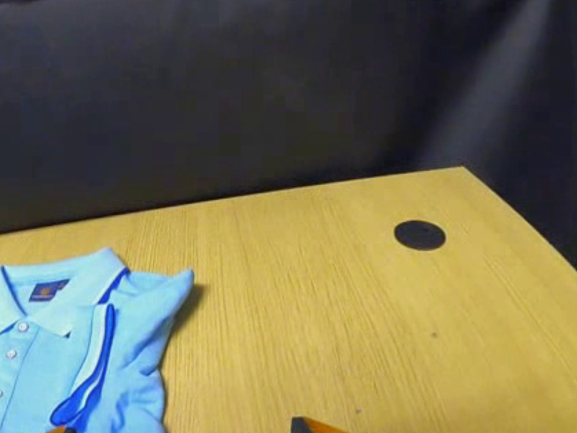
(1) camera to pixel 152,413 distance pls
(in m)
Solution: 0.269 metres
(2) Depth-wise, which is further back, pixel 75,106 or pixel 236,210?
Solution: Pixel 236,210
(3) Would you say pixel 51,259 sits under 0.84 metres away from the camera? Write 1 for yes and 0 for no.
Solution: 1
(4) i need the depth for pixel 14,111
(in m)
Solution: 0.409 metres
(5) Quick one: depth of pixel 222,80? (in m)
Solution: 0.461 metres
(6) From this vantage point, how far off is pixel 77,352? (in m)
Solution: 0.317 metres
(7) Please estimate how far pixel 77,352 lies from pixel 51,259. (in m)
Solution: 0.178 metres
